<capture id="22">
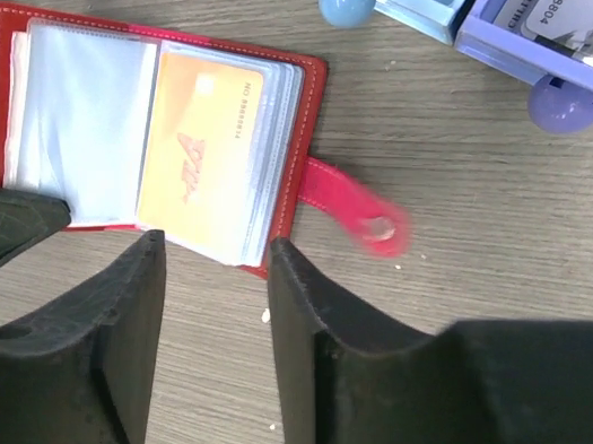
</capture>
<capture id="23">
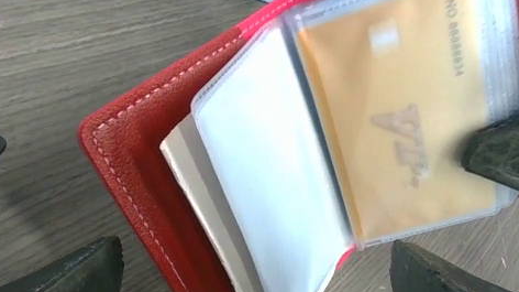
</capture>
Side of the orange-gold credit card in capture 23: right.
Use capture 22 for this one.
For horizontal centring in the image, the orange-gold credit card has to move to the right.
